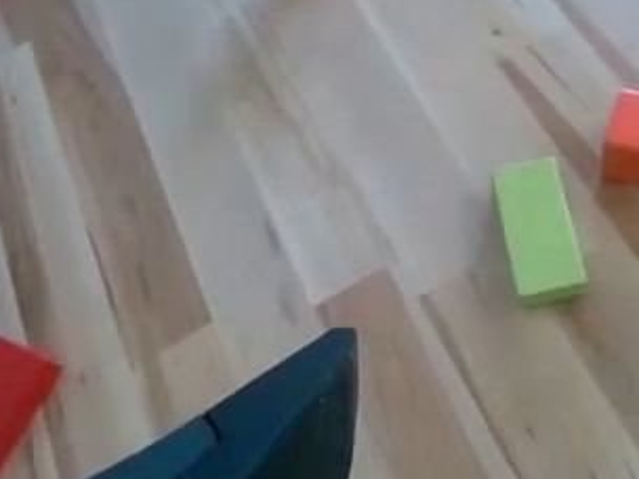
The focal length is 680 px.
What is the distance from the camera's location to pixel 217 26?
1.338 feet

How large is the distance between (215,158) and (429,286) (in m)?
0.137

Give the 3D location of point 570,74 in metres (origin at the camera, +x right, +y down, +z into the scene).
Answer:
(0.124, -0.081, 0.320)

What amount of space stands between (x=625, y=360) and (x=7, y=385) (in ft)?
0.893

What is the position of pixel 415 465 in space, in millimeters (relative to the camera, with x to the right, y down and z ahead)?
(40, 92, 276)

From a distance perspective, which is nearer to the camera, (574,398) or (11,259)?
(574,398)

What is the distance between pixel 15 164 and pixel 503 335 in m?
0.286

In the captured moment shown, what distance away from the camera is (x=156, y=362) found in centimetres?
33.4

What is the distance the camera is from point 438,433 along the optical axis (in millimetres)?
277

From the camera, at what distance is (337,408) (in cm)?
9.1

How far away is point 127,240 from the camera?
1.207ft

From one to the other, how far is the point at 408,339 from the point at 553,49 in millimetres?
163

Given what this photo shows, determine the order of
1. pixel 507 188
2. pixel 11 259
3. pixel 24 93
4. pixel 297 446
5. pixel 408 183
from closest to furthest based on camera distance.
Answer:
pixel 297 446 → pixel 507 188 → pixel 408 183 → pixel 11 259 → pixel 24 93

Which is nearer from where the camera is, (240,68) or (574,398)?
(574,398)

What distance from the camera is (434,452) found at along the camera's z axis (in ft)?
0.903

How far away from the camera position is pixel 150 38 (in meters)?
0.421

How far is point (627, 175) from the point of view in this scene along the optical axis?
281 mm
